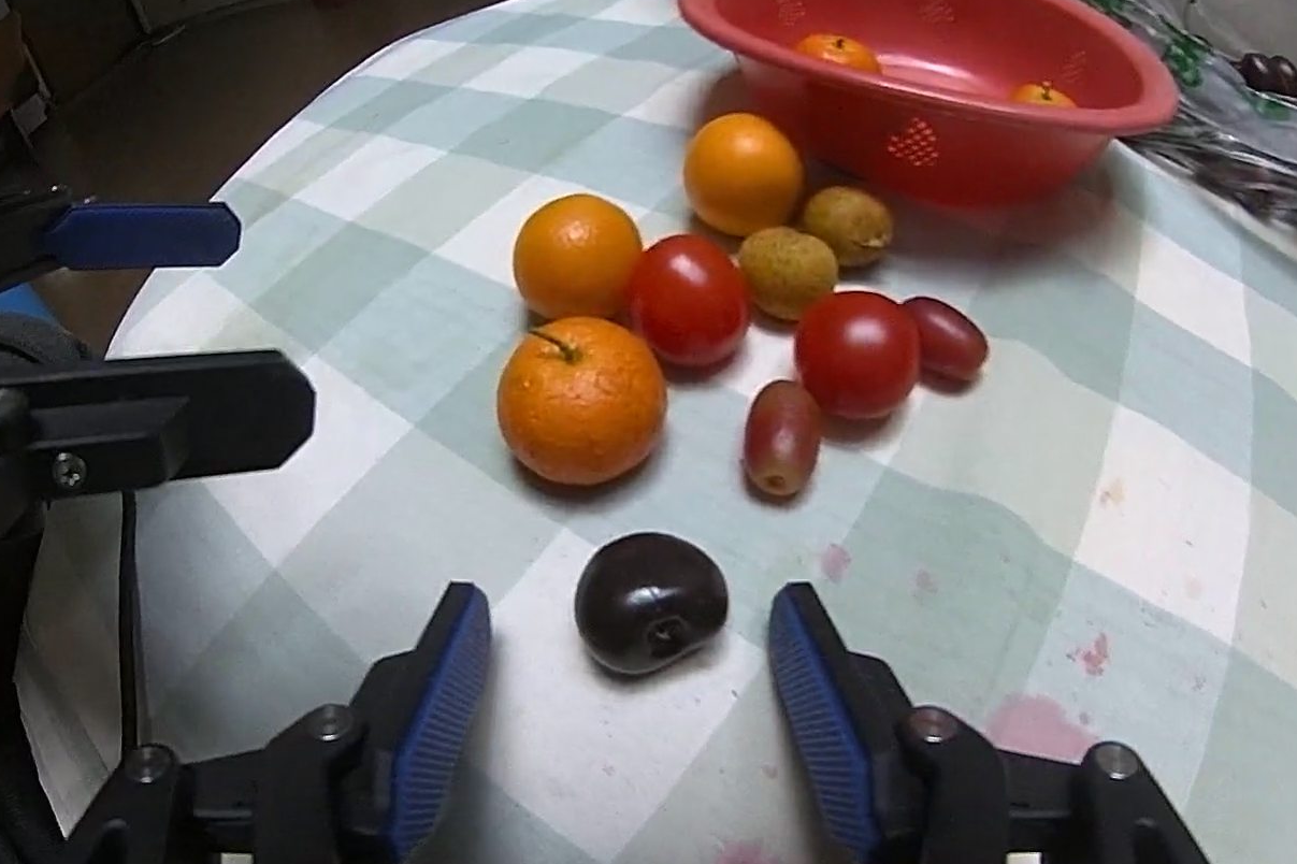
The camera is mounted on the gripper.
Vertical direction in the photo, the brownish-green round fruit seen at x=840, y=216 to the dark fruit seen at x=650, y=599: down.
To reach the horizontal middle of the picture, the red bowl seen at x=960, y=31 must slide left.
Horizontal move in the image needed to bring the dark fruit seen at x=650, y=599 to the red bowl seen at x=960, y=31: right.
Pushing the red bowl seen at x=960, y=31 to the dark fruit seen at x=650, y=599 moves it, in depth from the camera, closer
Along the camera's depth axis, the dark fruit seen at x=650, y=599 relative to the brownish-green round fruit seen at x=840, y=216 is closer.
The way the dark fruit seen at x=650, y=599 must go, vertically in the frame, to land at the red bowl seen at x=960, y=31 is up.
